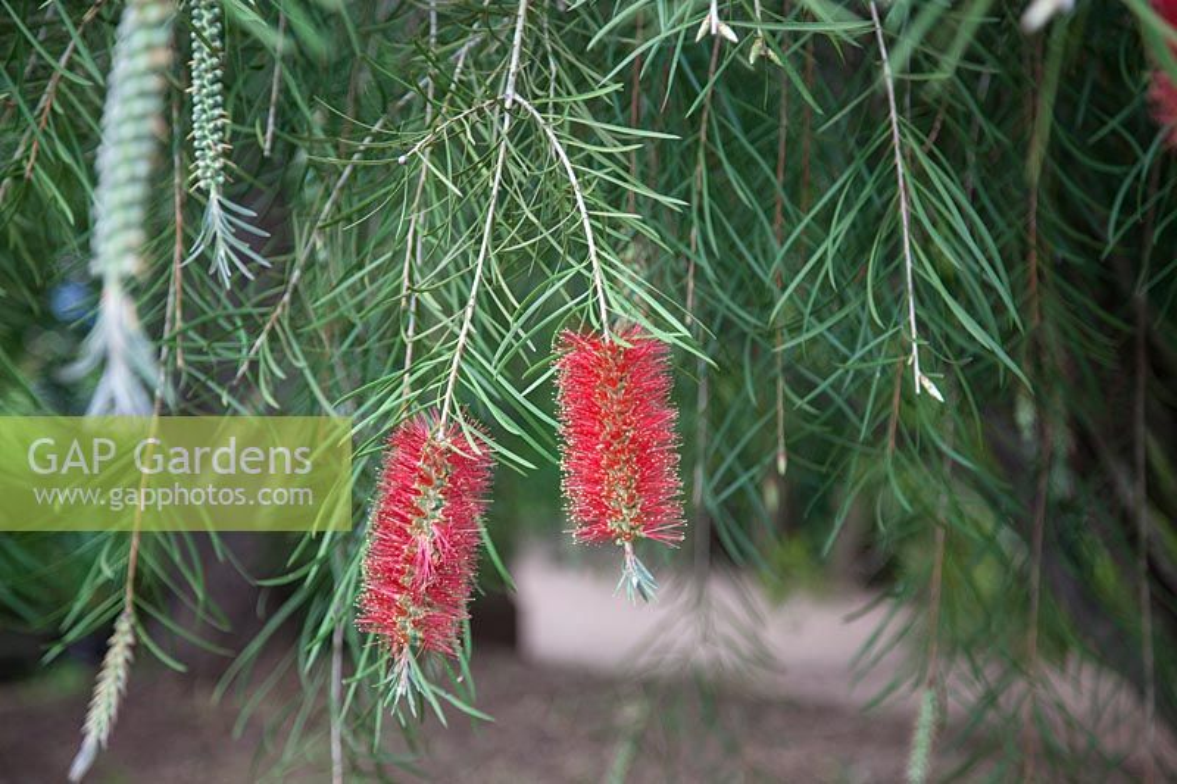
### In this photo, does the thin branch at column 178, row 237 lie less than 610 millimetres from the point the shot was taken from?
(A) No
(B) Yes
A

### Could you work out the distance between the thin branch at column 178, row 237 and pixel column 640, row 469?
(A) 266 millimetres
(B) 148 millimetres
A

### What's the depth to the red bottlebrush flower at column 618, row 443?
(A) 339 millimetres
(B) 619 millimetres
B

